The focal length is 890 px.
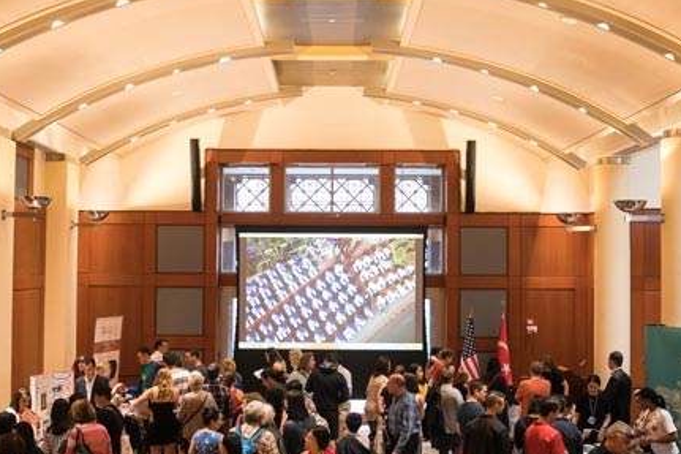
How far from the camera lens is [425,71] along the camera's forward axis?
13.3 metres

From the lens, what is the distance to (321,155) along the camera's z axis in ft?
51.8

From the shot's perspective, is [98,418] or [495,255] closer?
[98,418]

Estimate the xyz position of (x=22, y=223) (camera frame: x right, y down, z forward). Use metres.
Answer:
(-4.62, -0.05, 12.89)

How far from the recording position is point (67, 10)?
8727 mm

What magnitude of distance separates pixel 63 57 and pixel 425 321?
7.74 metres

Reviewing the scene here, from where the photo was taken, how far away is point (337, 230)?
51.2 feet

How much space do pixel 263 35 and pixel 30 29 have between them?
12.6 feet

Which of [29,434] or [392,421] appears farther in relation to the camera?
[392,421]

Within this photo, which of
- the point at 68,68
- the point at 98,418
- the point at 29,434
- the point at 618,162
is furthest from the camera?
the point at 618,162

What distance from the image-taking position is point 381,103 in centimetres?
1591

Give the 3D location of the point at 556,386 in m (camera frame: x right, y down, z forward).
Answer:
(2.58, 1.91, 10.60)

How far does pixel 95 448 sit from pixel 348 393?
373 centimetres

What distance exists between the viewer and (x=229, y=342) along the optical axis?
15.7m

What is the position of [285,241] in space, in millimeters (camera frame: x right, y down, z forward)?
(-969, 250, 15558)

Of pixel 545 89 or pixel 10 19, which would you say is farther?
pixel 545 89

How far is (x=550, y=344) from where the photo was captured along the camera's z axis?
51.4ft

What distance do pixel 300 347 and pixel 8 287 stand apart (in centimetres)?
545

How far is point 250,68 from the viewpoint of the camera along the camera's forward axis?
13452mm

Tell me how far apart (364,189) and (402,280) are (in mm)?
1788

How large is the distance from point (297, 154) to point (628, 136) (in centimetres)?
594

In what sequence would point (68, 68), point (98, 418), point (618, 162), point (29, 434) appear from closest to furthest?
point (29, 434), point (98, 418), point (68, 68), point (618, 162)

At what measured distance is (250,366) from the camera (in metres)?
15.3
